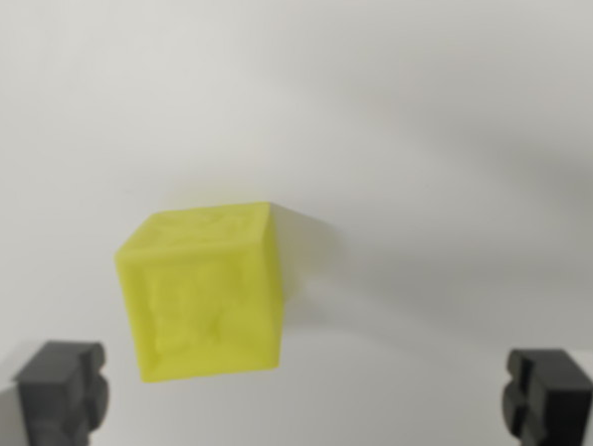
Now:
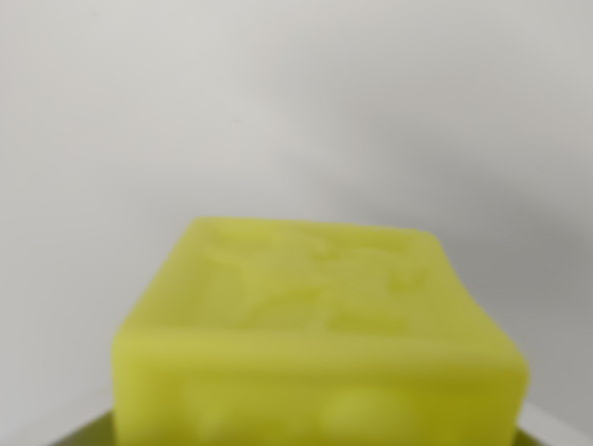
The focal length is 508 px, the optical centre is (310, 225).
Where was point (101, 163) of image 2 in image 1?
[11, 253]
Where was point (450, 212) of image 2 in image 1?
[353, 240]
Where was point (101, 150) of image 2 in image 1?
[8, 241]
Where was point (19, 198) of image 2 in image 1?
out of view
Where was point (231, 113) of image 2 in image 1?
[122, 185]
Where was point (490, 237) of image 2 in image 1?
[397, 256]
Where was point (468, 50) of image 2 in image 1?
[333, 87]
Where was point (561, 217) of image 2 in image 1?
[461, 226]
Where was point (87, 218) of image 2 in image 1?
[11, 306]
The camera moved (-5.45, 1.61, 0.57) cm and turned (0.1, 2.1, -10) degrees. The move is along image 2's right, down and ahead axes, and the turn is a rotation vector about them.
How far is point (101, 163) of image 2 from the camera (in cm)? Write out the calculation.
In image 1: (11, 253)
Lens distortion: small
Without the rotation = (11, 253) rotated by (-0.1, -2.1, 10) degrees = (-15, 199)
Disparity in x = -15 - 101 = -116 px
Pixels from centre = -15 - 310 = -325 px
Depth = (focal length · move right - pixels from centre · move ahead) / disparity = (508 · (-5.45) - (-325) · 0.57) / (-116) = (-2768.6 - (-185.25)) / (-116) = -2583.35 / (-116) = 22.3 cm
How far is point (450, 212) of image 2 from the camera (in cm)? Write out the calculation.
In image 1: (353, 240)
Lens distortion: small
Without the rotation = (353, 240) rotated by (-0.1, -2.1, 10) degrees = (331, 246)
Disparity in x = 331 - 450 = -119 px
Pixels from centre = 331 - 310 = 21 px
Depth = (focal length · move right - pixels from centre · move ahead) / disparity = (508 · (-5.45) - 21 · 0.57) / (-119) = (-2768.6 - 11.97) / (-119) = -2780.57 / (-119) = 23.4 cm
